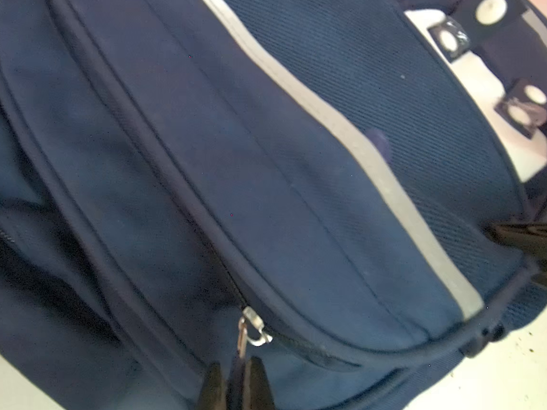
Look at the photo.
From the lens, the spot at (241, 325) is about 3.9 in away.
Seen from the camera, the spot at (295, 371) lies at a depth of 4.6 in.
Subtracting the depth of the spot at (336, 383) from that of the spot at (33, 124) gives -0.9 in.
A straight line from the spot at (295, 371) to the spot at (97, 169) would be 3.9 in long.
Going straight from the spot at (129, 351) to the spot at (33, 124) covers 3.7 in.
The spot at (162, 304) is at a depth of 4.2 in.
